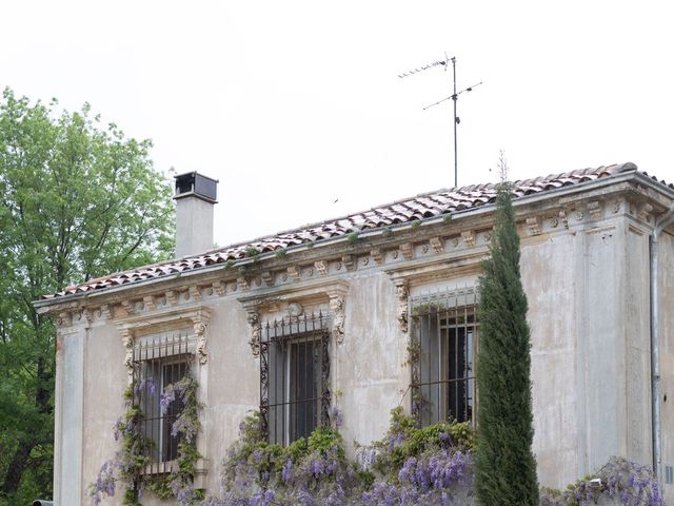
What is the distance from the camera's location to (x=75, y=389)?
62.7 feet

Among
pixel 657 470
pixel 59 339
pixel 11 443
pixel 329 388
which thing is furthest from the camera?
pixel 11 443

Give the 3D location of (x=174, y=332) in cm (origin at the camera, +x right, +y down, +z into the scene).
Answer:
(-226, 110, 1786)

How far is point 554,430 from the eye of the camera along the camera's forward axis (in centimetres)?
1359

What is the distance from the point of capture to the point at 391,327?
15.4 m

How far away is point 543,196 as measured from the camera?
1373 cm

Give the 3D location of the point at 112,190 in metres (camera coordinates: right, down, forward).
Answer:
(-5.09, -1.42, 29.11)

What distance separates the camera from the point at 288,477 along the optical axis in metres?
15.7

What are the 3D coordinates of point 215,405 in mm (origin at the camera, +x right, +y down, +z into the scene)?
(-1627, 2035, 17203)

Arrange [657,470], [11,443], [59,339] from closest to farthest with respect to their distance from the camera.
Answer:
[657,470], [59,339], [11,443]

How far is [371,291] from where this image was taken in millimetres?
15695

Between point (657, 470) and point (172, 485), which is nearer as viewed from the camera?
point (657, 470)

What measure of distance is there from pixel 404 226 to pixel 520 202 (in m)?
1.67

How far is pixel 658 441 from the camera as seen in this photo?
13.6 metres

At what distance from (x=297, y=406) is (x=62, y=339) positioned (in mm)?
4734

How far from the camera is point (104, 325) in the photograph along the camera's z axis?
1883 cm

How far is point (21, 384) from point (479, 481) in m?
16.9

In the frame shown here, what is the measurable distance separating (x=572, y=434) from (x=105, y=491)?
7482 millimetres

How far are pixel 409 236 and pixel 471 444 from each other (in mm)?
2589

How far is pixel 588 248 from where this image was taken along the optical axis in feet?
44.8

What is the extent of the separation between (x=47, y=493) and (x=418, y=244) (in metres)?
16.7

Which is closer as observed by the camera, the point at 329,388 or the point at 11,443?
the point at 329,388

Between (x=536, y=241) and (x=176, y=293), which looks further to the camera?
(x=176, y=293)
